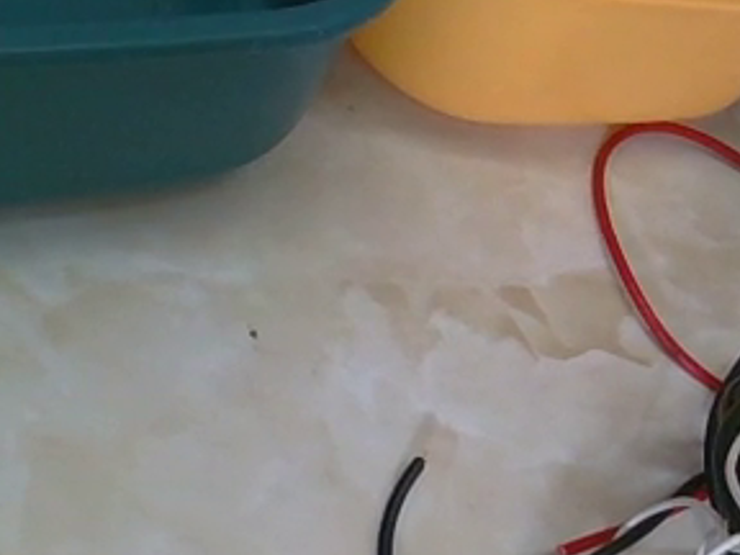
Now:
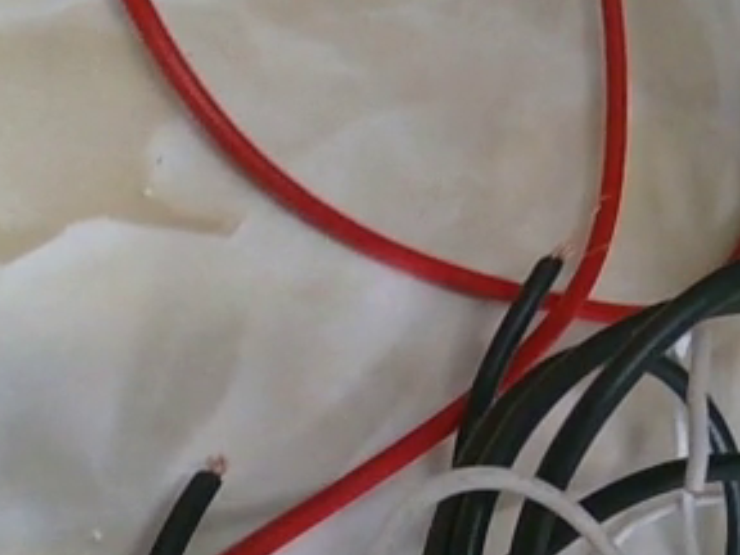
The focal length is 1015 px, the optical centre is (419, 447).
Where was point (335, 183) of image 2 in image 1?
[695, 354]
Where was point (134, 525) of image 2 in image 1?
[605, 473]
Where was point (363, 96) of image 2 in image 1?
[709, 319]
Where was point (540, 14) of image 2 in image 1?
out of view
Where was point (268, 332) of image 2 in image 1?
[663, 409]
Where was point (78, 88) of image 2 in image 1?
[594, 298]
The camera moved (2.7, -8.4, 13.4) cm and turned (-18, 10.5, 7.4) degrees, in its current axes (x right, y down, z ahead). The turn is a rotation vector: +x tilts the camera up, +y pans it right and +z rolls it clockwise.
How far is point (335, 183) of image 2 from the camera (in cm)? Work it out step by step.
Match in image 1: (695, 354)
Lens distortion: small
Corrected for the turn = (695, 354) rotated by (18, -10.5, -7.4) degrees = (480, -6)
Disparity in y = -6 - 183 = -189 px
Pixels from centre = -6 - 447 = -453 px
Depth = (focal length × move down - pixels from centre × move ahead) / disparity = (1015 × (-8.4) - (-453) × 13.4) / (-189) = (-8526 - (-6070.2)) / (-189) = -2455.8 / (-189) = 13.0 cm
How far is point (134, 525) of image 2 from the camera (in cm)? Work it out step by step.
Match in image 1: (605, 473)
Lens distortion: small
Corrected for the turn = (605, 473) rotated by (18, -10.5, -7.4) degrees = (401, 135)
Disparity in y = 135 - 525 = -390 px
Pixels from centre = 135 - 447 = -312 px
Depth = (focal length × move down - pixels from centre × move ahead) / disparity = (1015 × (-8.4) - (-312) × 13.4) / (-390) = (-8526 - (-4180.8)) / (-390) = -4345.2 / (-390) = 11.1 cm
